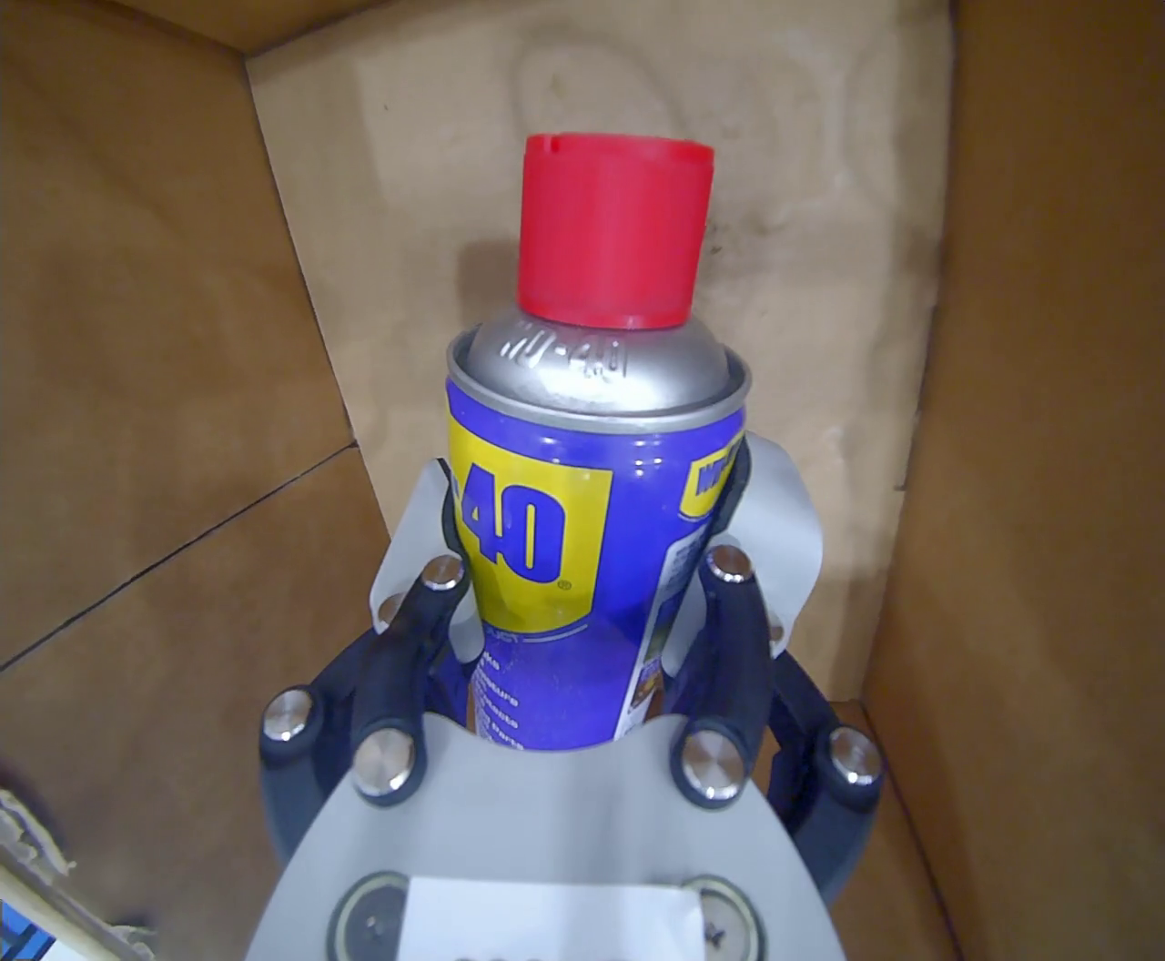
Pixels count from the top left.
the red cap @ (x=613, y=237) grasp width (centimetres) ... 3.2
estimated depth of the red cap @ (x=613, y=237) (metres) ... 0.068
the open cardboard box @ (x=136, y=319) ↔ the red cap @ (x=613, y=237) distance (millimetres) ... 129
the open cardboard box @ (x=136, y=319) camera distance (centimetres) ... 11.0
